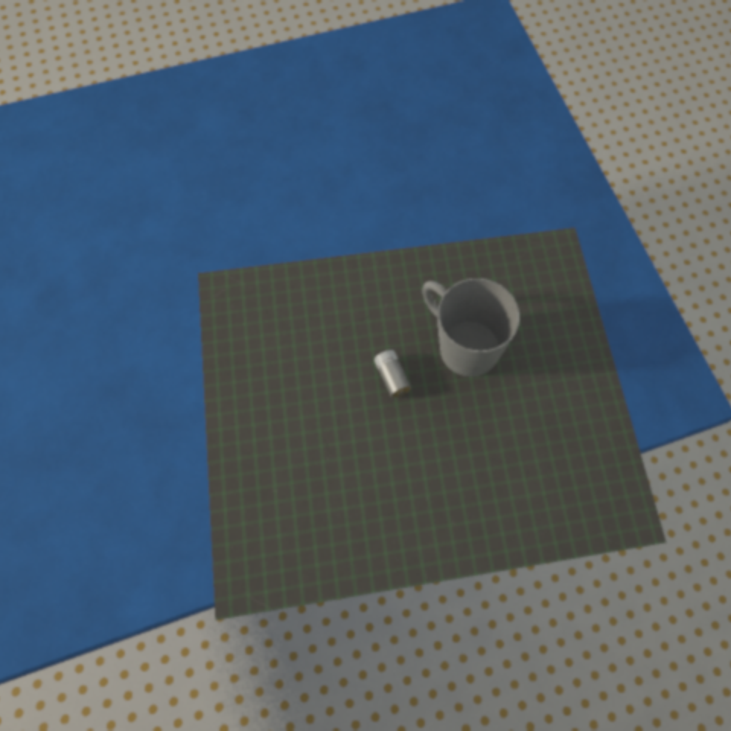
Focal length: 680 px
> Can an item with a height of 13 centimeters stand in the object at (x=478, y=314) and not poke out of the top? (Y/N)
N
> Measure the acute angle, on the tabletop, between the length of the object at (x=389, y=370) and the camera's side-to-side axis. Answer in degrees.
67°
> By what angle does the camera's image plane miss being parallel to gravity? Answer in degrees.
68°
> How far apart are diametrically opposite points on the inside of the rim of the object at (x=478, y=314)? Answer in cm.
9 centimeters
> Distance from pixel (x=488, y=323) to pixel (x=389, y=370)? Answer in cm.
14 centimeters
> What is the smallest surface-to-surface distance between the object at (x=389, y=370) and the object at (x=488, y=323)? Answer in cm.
5 centimeters
